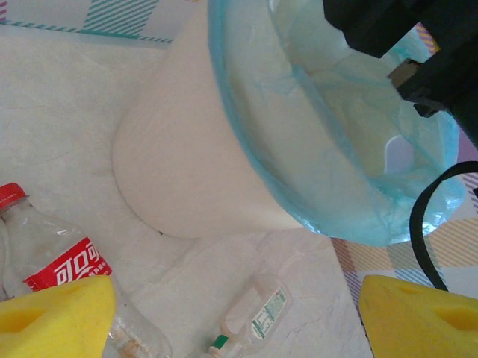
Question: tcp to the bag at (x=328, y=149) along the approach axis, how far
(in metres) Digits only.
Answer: 0.076

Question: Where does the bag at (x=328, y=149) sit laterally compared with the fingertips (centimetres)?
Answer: right by 4.8

